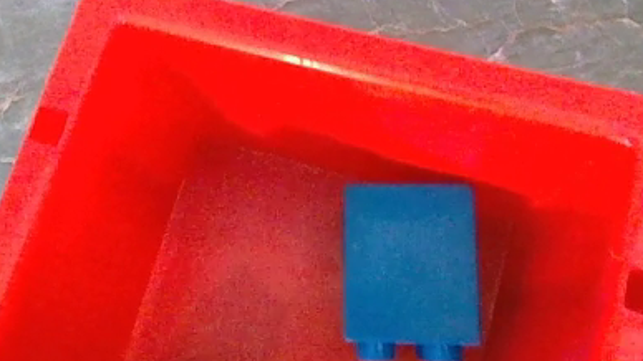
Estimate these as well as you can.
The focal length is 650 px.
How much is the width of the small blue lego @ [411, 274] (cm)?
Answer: 3.1 cm
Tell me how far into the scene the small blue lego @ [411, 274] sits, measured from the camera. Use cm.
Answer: 15.5 cm
